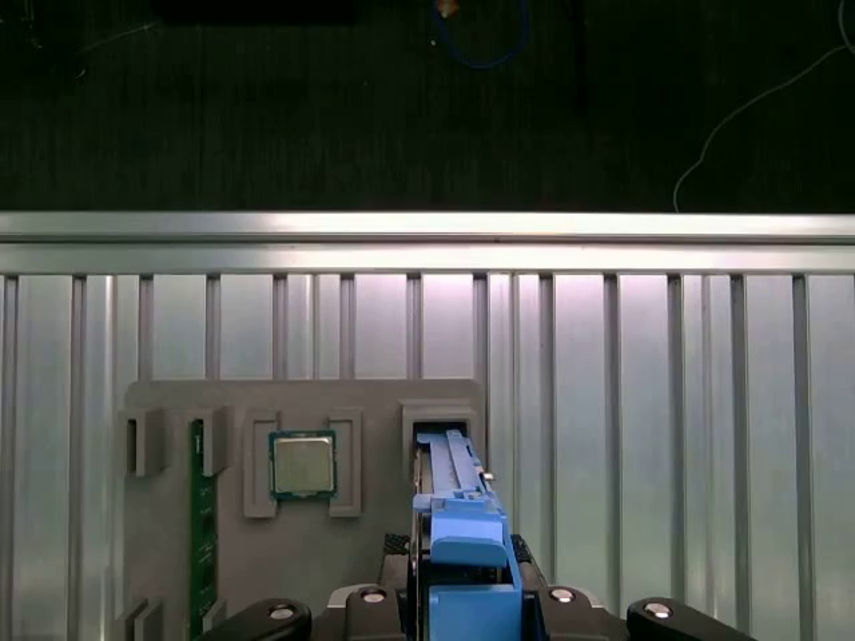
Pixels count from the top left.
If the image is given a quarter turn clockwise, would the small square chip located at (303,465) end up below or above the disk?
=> Above
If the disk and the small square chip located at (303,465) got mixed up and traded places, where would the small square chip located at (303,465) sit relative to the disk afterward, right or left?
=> Right
